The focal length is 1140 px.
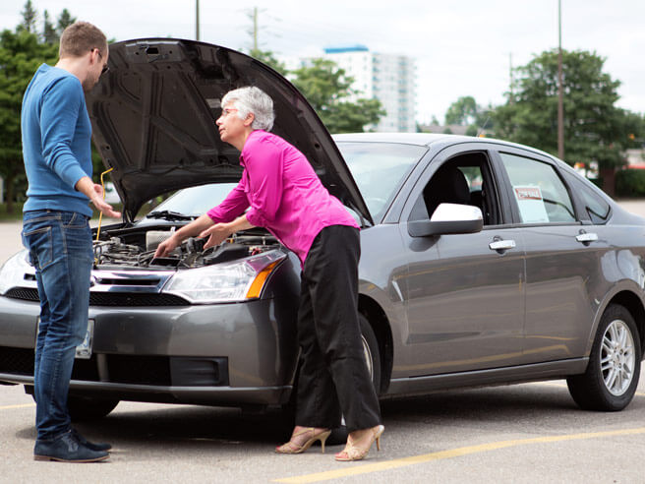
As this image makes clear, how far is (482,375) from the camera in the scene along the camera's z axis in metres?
6.28

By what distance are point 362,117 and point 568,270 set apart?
64745 millimetres

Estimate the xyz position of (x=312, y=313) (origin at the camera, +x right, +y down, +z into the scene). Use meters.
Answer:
(-0.05, 0.33, 5.21)

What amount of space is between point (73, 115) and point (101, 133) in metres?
1.48

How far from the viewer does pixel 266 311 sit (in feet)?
16.8

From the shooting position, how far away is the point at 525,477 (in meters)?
4.94

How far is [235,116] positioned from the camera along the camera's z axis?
5393 millimetres

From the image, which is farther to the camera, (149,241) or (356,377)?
(149,241)

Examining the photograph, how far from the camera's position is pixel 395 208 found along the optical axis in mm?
5912

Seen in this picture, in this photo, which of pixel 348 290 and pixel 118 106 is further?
pixel 118 106

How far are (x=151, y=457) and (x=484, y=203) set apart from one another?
2654 mm

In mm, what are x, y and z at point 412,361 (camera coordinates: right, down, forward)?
(458, 609, 5794)

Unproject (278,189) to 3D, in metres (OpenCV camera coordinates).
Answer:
(-0.20, -0.24, 5.23)

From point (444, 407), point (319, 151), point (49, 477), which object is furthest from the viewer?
point (444, 407)

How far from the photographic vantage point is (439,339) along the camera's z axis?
19.5ft

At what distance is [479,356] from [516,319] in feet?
1.17

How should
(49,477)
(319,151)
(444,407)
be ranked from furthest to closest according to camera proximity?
(444,407), (319,151), (49,477)

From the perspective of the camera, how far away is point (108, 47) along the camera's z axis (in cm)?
566

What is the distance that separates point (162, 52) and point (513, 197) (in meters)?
2.32

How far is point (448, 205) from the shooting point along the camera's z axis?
5.89m

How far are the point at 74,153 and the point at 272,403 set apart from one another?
4.71 ft

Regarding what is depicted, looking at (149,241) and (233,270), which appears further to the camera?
(149,241)

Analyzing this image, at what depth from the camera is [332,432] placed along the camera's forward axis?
5.53 m
